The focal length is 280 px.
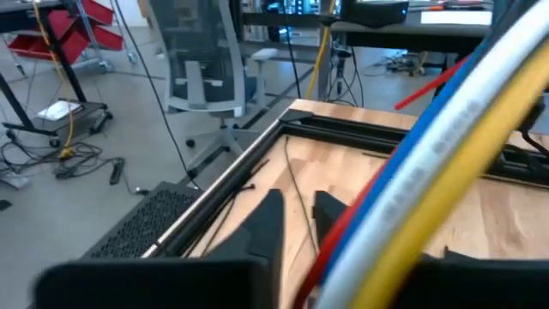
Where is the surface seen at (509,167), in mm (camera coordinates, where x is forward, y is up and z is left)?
(446, -17, -377)

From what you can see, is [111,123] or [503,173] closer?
[503,173]

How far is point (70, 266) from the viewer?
0.113ft

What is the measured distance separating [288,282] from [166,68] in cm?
157.1

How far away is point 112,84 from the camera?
3.397m

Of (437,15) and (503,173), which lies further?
(437,15)

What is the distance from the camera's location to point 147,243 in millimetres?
708

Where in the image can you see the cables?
[446, 163]

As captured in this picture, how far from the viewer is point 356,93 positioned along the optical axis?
281.5 cm

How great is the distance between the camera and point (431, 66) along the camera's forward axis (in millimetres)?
3212

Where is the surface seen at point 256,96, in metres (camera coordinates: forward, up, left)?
(1.721, 0.374, 0.123)

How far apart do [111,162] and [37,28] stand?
1422mm

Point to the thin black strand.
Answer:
(302,204)

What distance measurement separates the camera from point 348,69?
329.8 centimetres

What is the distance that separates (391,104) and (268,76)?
4.795 feet

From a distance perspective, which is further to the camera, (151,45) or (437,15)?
(151,45)

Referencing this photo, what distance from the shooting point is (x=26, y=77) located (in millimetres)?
3327

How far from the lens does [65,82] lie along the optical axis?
3080 millimetres

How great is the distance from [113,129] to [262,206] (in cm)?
280.0
